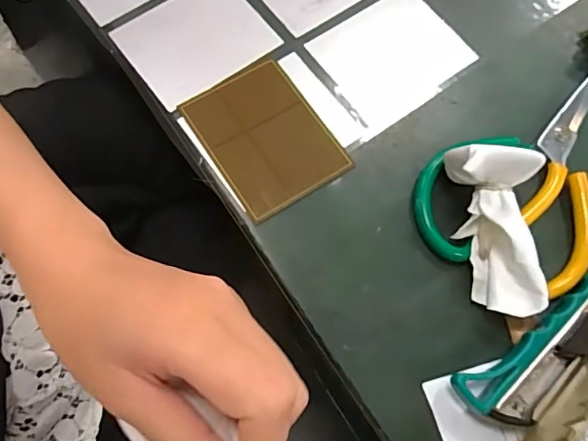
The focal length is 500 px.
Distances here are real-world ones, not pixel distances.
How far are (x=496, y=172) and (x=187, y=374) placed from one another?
0.710ft

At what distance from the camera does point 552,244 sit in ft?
1.122

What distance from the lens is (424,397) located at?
29.6 centimetres

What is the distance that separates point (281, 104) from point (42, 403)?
26.6 centimetres

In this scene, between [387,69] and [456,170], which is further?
[387,69]

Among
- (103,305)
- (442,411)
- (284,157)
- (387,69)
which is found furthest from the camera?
(387,69)

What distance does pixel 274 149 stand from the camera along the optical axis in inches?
12.92

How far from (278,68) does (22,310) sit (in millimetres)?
246

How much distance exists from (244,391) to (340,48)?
0.277 m

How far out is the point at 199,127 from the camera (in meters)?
0.328

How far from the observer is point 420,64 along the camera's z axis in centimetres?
36.9

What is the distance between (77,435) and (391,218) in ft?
0.953

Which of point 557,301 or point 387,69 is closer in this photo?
point 557,301

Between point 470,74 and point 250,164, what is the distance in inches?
6.89

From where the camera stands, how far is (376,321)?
0.998 ft

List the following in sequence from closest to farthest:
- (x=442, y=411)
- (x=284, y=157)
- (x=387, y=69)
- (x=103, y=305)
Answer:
(x=103, y=305), (x=442, y=411), (x=284, y=157), (x=387, y=69)

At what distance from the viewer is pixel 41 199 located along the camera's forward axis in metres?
0.226

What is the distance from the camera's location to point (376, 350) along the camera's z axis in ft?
0.980

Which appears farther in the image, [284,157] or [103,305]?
[284,157]

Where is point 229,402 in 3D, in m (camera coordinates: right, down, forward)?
(-0.021, 0.058, 0.159)

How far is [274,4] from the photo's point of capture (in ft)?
1.193

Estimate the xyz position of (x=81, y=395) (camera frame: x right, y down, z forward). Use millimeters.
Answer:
(-168, 138, 378)

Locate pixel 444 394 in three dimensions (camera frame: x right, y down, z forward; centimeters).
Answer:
(8.3, 9.8, 30.0)
